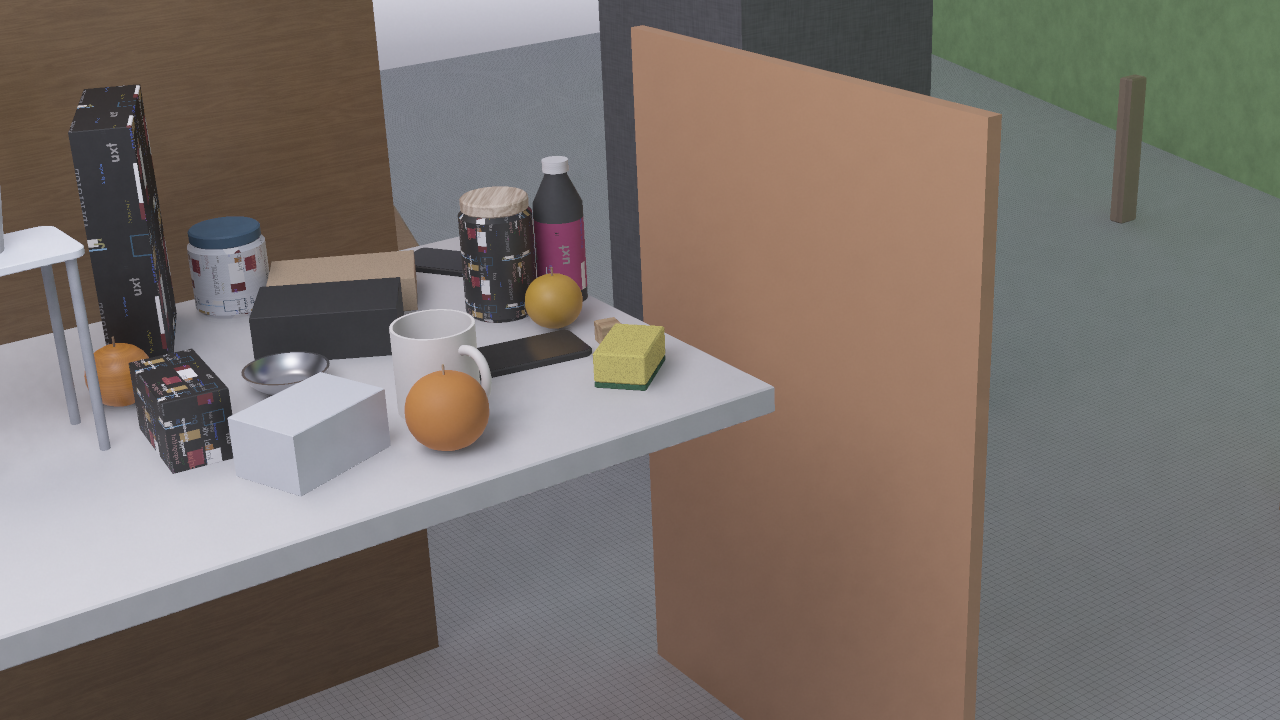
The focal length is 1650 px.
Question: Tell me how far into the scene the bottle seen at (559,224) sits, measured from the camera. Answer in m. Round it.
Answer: 1.9 metres

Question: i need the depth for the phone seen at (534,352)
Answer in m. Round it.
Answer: 1.8 metres

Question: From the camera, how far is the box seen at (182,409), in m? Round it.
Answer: 1.5 metres

